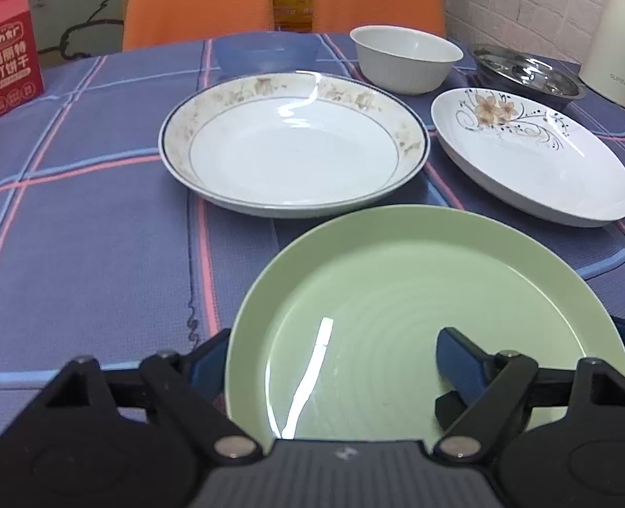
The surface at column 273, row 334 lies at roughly 14.1 centimetres from the camera.
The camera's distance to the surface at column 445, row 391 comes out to 13.4 centimetres.
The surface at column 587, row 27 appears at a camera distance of 53.9 centimetres.
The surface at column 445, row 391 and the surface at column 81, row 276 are 18.5 centimetres apart.
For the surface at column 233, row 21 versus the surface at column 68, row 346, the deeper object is the surface at column 233, row 21.
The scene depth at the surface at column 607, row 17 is 38.0 centimetres.
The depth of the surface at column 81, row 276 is 17.9 centimetres.
